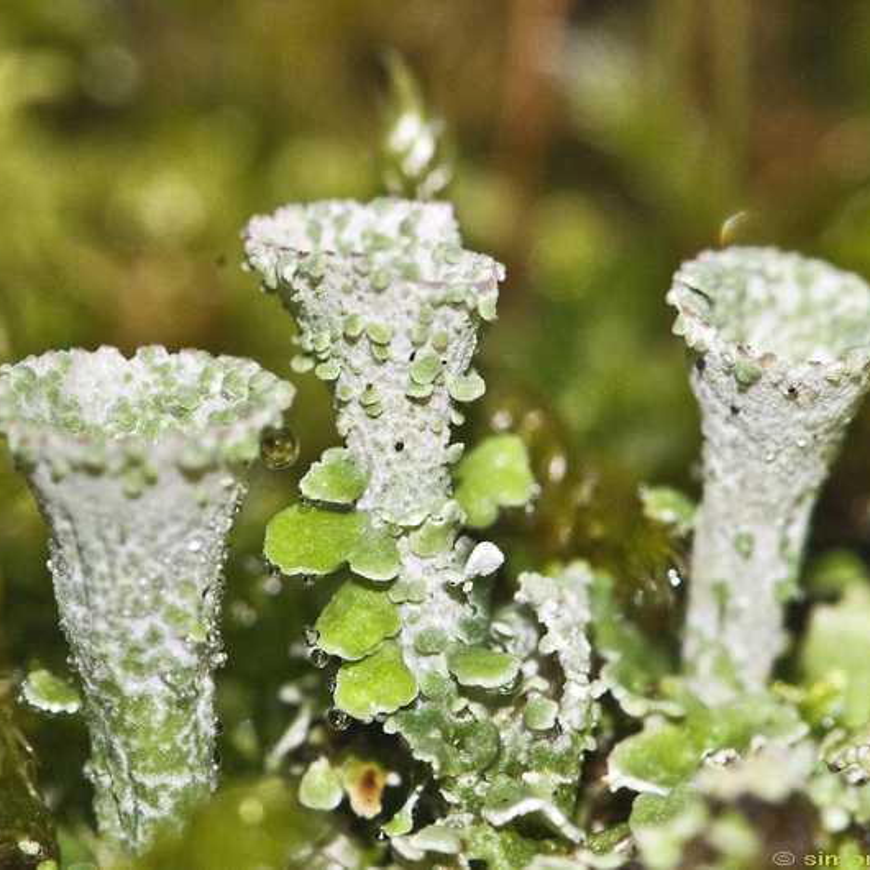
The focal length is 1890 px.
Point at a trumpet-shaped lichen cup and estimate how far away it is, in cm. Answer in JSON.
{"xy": [140, 550], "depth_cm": 4.5}
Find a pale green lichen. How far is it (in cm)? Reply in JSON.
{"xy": [442, 575], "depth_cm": 4.8}
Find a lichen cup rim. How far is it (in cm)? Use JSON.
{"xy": [125, 444], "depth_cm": 4.3}
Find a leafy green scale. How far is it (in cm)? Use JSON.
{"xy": [329, 542], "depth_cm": 4.8}
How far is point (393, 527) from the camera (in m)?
0.048
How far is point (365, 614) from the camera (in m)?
0.048
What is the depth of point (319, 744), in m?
0.053
